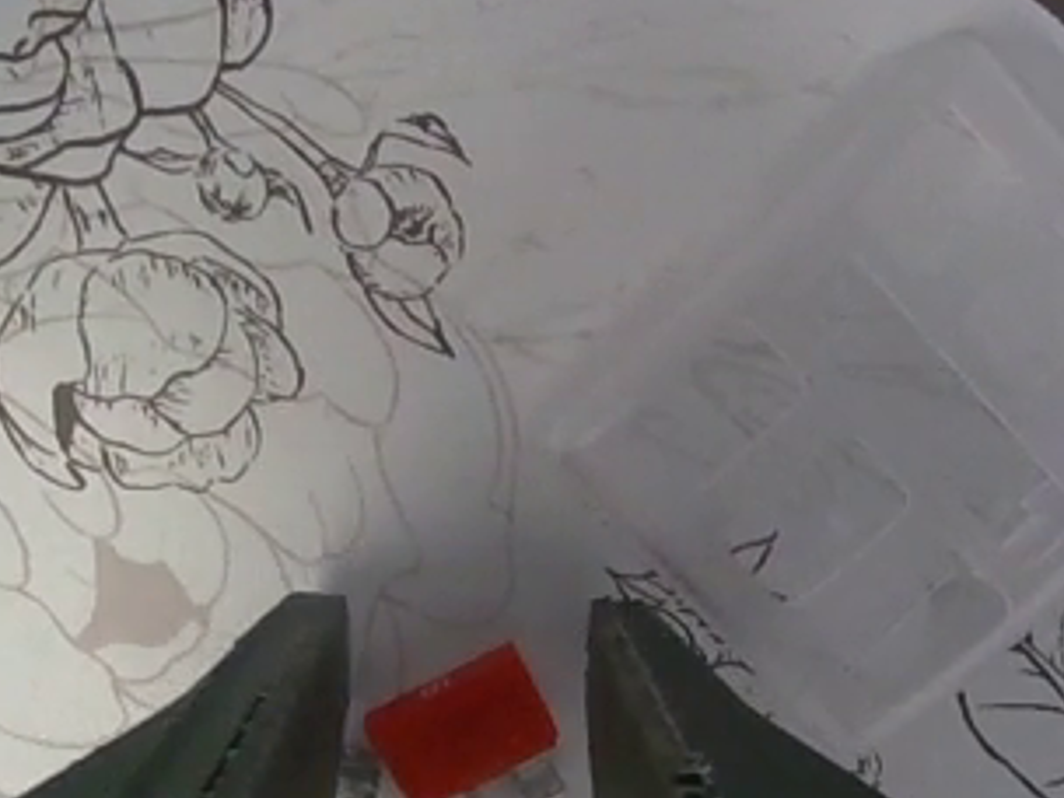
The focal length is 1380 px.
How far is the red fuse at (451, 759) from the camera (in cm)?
15.6
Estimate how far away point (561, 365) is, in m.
0.151
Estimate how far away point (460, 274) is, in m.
0.149
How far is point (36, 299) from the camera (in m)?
0.146
